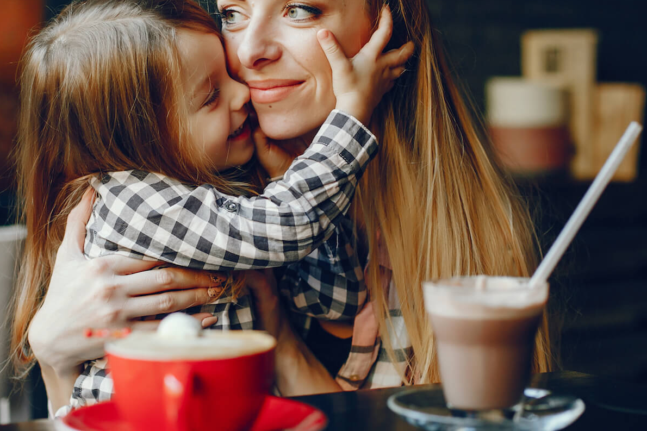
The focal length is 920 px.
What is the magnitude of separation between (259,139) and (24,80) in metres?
0.37

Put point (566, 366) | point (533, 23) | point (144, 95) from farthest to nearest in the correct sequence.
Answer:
point (533, 23) → point (566, 366) → point (144, 95)

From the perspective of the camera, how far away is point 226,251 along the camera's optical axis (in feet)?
3.72

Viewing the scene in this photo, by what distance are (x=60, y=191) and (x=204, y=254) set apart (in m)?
0.33

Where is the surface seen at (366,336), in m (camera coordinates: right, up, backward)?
(0.06, -0.17, -1.35)

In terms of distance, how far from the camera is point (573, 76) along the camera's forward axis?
3.68 m

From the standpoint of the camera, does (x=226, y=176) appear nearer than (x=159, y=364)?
No

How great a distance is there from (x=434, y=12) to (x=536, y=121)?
2.54 ft

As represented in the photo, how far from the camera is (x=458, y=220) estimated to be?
1.37 m

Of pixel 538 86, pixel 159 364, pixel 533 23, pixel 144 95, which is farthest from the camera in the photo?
pixel 533 23

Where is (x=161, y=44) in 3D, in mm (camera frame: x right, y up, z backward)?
(-227, 240, -1271)

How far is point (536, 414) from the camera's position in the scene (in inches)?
30.5

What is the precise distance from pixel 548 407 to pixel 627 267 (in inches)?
122

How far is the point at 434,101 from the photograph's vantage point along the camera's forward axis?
1412 mm

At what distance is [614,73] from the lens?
14.6 ft

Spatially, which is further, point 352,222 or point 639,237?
point 639,237

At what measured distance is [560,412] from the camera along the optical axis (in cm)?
78

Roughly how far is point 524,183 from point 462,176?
974mm

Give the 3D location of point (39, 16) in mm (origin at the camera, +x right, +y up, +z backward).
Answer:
(-1097, 770, -3474)

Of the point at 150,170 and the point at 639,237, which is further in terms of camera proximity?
the point at 639,237

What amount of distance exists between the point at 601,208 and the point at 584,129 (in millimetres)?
321

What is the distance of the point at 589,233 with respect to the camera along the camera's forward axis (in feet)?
11.9

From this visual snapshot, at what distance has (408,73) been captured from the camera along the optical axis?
1439 mm
